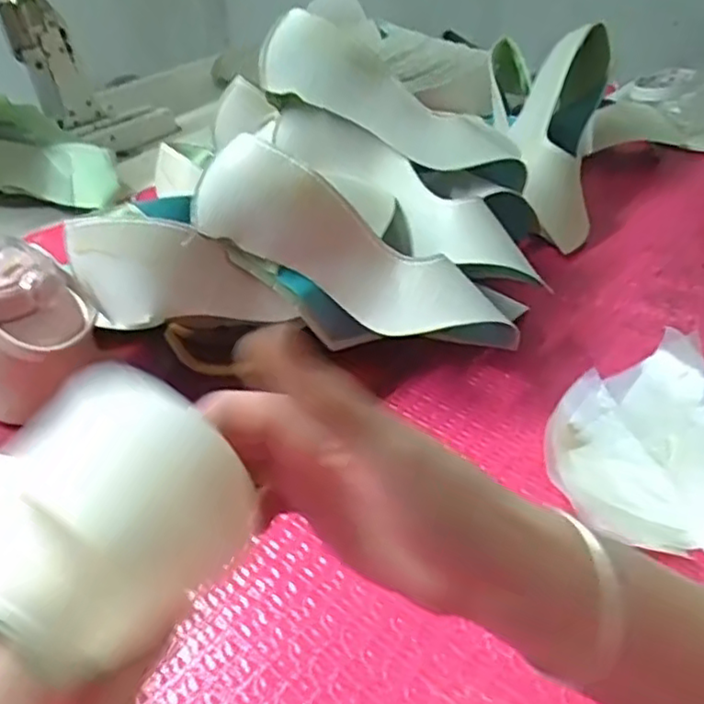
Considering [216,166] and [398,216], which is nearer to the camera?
[216,166]

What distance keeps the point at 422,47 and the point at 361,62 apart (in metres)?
0.433

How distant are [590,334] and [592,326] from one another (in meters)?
0.013

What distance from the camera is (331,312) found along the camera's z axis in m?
0.528

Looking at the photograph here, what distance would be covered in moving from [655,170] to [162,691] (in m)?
0.810

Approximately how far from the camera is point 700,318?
2.046ft

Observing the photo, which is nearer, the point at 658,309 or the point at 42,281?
the point at 42,281

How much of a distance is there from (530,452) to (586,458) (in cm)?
4.0

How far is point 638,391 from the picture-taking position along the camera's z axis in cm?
54.2

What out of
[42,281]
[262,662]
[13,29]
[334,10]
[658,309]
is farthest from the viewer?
[334,10]

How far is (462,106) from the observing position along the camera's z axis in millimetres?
1000

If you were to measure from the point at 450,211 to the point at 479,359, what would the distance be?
0.429 ft

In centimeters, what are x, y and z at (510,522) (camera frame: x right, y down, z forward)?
(4.9, 5.2, 20.8)

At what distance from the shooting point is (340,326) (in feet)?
1.750

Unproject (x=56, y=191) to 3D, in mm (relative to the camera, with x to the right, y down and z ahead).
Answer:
(-341, -185, 778)

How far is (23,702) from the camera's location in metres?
0.134

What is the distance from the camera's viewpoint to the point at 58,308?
493 millimetres

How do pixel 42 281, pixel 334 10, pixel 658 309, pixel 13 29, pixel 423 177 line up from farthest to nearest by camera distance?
pixel 334 10
pixel 13 29
pixel 658 309
pixel 423 177
pixel 42 281

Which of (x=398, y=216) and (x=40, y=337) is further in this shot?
(x=398, y=216)

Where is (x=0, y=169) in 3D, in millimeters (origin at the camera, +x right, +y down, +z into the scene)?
(-411, -213, 786)

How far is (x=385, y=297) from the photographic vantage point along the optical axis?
51.5 cm

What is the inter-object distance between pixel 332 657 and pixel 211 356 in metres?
0.296

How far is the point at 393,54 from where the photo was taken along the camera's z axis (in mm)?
1017
